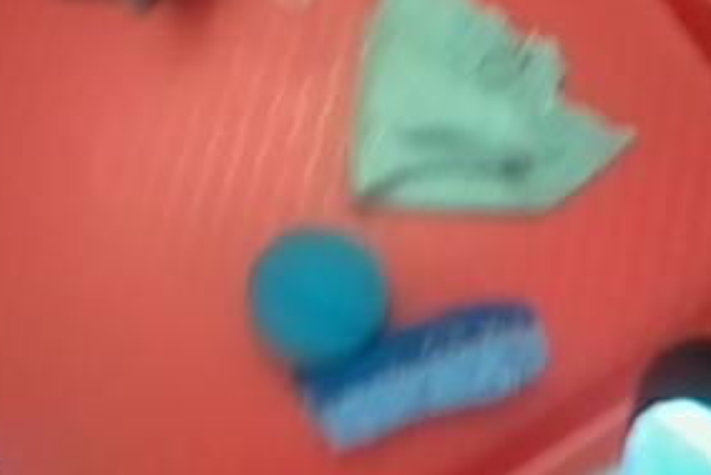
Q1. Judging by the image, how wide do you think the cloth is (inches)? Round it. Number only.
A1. 3

